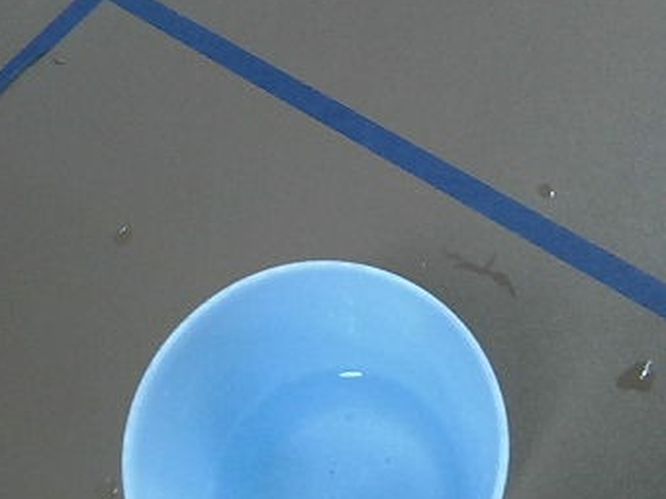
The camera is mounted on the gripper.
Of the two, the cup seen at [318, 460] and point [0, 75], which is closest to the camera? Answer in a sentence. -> For the cup seen at [318, 460] versus point [0, 75], closer to the camera is the cup seen at [318, 460].
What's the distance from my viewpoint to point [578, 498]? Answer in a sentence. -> From where the picture was taken, point [578, 498] is about 24.7cm away.
